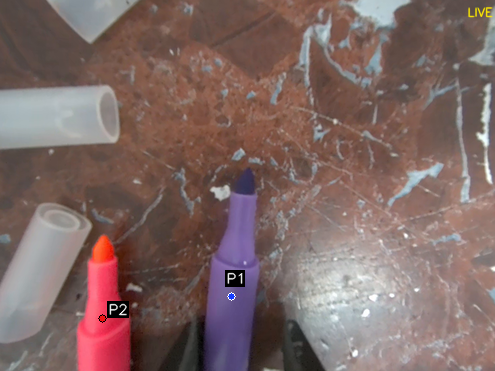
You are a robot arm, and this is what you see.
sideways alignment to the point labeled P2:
4.1 cm to the left
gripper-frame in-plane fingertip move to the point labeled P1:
0.2 cm to the left and 2.1 cm up
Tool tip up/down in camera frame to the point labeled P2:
up
